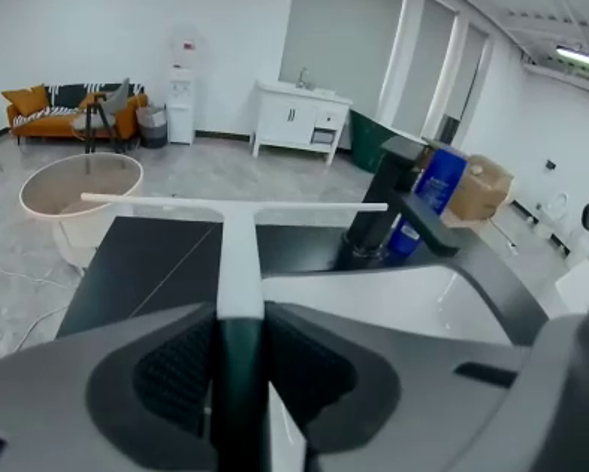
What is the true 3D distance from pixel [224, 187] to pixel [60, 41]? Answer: Approximately 2.75 m
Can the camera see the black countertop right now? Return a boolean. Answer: True
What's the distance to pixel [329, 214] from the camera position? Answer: Approximately 1.86 m
